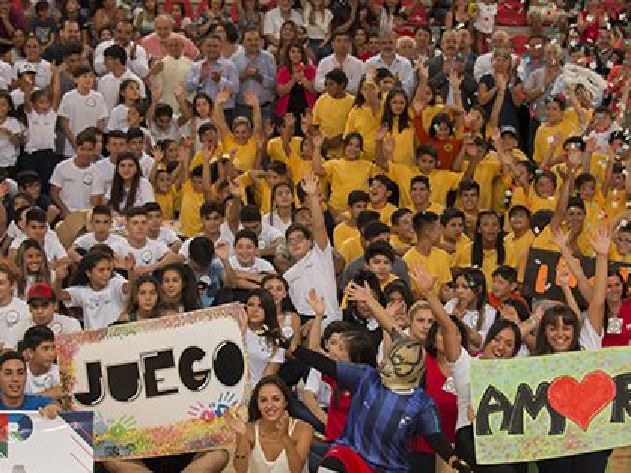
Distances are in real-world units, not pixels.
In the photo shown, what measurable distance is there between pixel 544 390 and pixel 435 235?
120 inches

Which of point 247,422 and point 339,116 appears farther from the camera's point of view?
point 339,116

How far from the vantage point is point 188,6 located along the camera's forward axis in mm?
15099

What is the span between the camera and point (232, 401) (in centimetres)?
796

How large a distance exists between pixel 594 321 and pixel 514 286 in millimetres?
1486

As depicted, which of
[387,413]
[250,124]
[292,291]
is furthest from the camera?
[250,124]

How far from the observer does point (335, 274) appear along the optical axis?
33.8 feet

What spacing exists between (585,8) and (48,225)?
5.32m

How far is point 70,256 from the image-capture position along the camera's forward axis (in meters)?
10.1

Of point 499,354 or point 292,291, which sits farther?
point 292,291

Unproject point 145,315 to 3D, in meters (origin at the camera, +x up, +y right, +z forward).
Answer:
(-0.46, -0.99, 8.49)

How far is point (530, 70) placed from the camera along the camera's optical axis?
1349 cm

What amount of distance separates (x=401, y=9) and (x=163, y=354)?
7620 mm

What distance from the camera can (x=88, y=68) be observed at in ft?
41.3

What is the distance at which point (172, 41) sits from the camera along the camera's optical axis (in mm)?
13478

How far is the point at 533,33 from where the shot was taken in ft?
47.4

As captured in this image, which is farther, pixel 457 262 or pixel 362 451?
pixel 457 262

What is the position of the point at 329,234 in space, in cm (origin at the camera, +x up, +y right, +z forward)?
(2, 11, 1142)

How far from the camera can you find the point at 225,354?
796 cm

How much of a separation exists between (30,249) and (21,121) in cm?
317

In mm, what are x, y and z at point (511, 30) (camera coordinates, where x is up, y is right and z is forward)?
(2157, 2054, 15438)

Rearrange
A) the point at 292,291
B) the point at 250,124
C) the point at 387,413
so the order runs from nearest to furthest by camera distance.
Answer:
the point at 387,413 < the point at 292,291 < the point at 250,124

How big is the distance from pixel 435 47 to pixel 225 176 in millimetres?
3646
